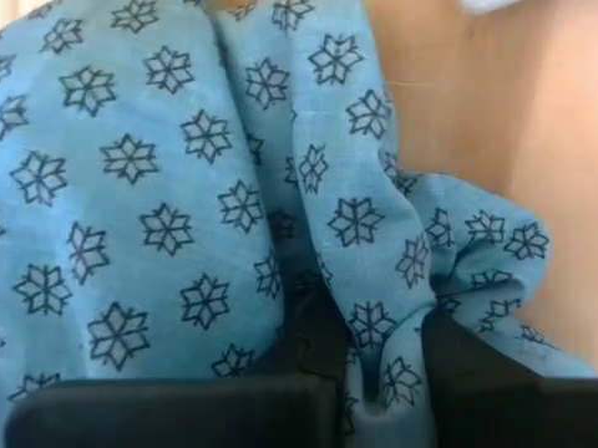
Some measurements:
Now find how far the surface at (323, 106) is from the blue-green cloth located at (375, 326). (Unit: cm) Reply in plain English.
Measured in 3D, the distance from the blue-green cloth located at (375, 326) to the surface at (323, 106) is 5 centimeters.
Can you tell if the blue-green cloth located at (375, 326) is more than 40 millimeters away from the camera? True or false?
True
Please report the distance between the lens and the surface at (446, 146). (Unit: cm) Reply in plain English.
In this image, the depth of the surface at (446, 146) is roughly 10 centimeters.
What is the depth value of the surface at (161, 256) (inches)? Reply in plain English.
The camera sees the surface at (161, 256) at a depth of 3 inches.
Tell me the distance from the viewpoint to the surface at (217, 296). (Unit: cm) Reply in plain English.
The surface at (217, 296) lies at roughly 9 centimeters from the camera.
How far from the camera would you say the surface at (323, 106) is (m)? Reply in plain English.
Seen from the camera, the surface at (323, 106) lies at a depth of 0.09 meters.
